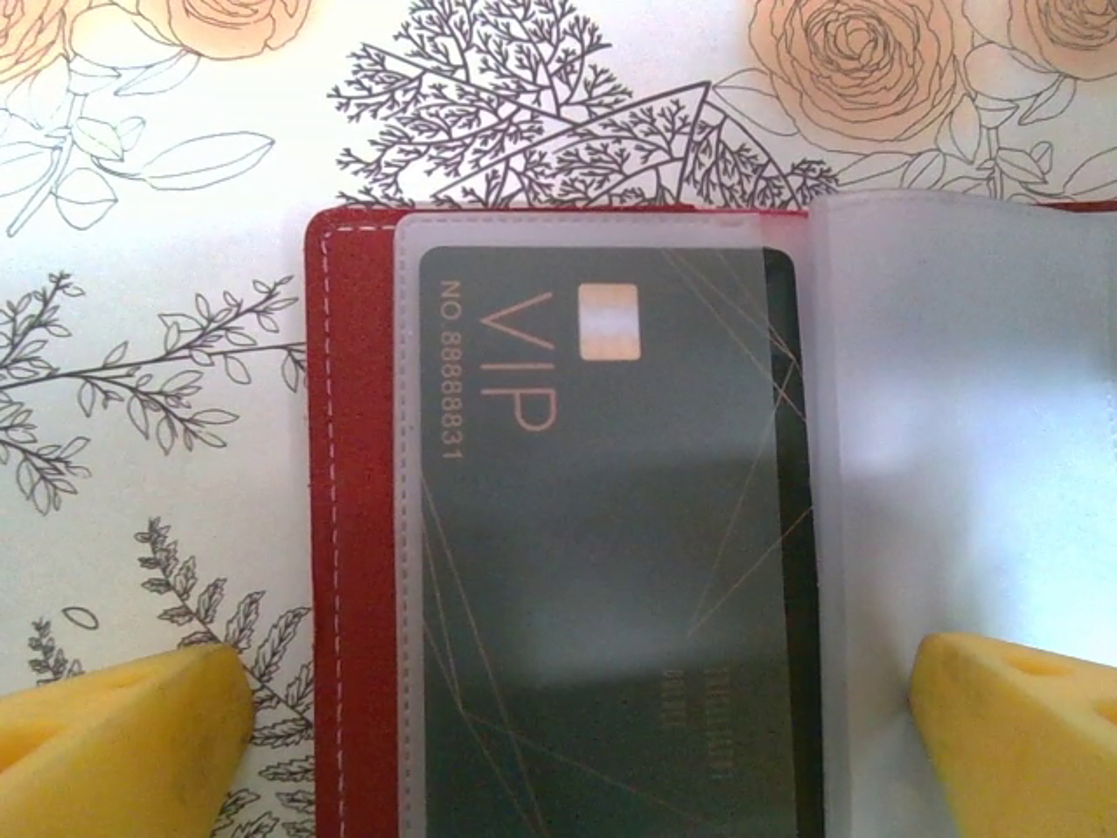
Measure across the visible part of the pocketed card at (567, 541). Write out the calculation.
Real size ≈ 5.7 cm
Opposite edges: (405, 544), (812, 538)
Size in pixels = √((812 − 405)² + (544 − 538)²) = 407 px
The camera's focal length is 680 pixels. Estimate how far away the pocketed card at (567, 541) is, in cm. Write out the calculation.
Distance = focal length × real size ÷ size in pixels = 680 × 5.7 ÷ 407 = 9.5 cm
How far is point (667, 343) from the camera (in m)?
0.10
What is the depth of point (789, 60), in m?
0.12
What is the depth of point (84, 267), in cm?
10.2
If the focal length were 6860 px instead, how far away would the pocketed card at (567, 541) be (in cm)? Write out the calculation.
Distance = focal length × real size ÷ size in pixels = 6860 × 5.7 ÷ 407 = 96.1 cm
